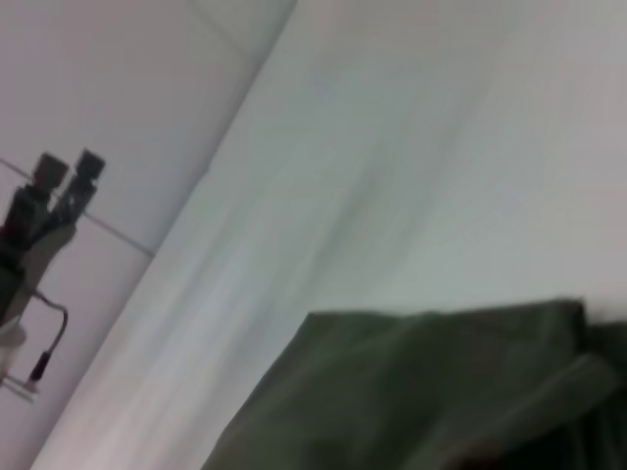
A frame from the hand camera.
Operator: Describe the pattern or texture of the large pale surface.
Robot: Smooth and plain, with soft shadows
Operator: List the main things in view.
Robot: Dark green item, pale surface, black device with a cable, light grey panelled background
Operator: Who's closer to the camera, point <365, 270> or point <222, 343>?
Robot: point <365, 270>
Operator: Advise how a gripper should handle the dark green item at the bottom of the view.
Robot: Approach it slowly and grip a raised fold or edge gently, since it looks like soft material.
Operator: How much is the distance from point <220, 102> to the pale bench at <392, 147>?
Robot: 57.4 centimeters
